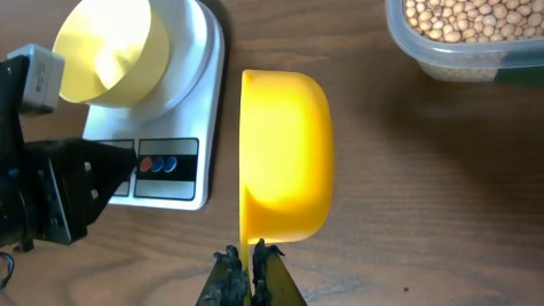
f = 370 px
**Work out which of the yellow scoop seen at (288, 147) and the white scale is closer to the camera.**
The yellow scoop is nearer.

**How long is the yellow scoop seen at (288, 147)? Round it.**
Looks like 2 inches.

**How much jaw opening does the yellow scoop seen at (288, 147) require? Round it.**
Somewhere near 1 inch.

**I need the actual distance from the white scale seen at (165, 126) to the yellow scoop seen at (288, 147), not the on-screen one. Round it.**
Estimated: 10 inches.

